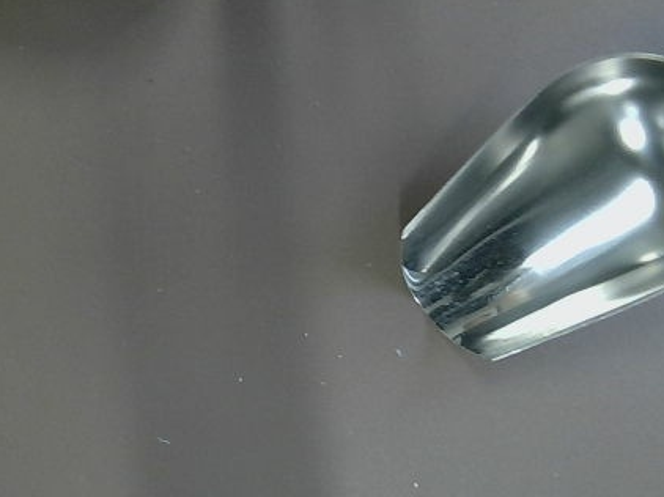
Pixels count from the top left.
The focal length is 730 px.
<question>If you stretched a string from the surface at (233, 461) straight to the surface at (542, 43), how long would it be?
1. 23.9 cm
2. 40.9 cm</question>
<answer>1. 23.9 cm</answer>
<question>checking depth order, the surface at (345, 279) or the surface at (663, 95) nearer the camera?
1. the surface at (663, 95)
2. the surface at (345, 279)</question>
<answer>1. the surface at (663, 95)</answer>
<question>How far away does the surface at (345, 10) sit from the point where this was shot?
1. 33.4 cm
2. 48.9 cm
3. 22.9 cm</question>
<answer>1. 33.4 cm</answer>
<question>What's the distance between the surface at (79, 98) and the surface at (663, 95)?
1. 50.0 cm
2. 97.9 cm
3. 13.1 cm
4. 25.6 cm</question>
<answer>4. 25.6 cm</answer>
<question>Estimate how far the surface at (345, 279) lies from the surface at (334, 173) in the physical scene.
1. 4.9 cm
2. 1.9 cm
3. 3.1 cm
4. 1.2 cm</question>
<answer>1. 4.9 cm</answer>
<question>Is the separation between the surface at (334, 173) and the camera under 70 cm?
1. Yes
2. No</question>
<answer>1. Yes</answer>
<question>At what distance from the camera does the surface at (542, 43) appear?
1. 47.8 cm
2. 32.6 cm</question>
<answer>2. 32.6 cm</answer>
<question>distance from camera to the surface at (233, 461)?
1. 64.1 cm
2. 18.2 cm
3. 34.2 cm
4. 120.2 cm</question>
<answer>3. 34.2 cm</answer>
